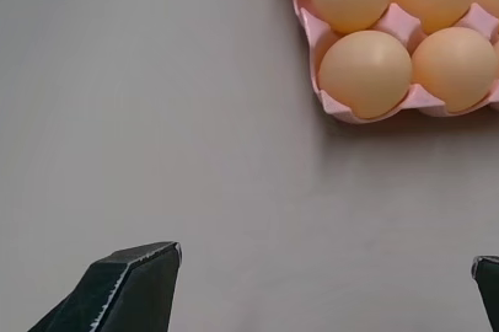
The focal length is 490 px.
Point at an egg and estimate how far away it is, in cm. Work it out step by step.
Position in the image: (365, 71)
Edge pixels: (333, 45), (403, 97)
Size in the image = √((403 - 333)² + (97 - 45)²) = 87 px
True size ≈ 4.2 cm
Distance from the camera = focal length × true size / size in the image = 490 × 4.2 / 87 = 23.7 cm
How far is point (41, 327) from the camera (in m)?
0.062
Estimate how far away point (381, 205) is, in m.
0.226
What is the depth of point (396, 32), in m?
0.238
